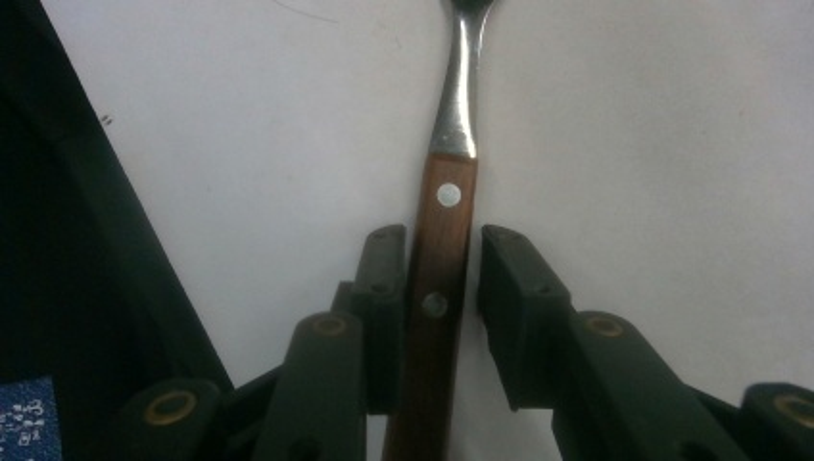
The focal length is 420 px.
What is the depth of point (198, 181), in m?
0.113
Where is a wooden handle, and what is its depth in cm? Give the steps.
Location: (419, 423)
Opposite edges: (412, 306), (459, 313)
Size in the image = sqrt((459 - 412)^2 + (313 - 306)^2) = 48 px
True size: about 1.0 cm
Depth = focal length * true size / size in the image = 420 * 1.0 / 48 = 8.8 cm
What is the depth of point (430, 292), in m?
0.087
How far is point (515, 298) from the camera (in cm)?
7.2
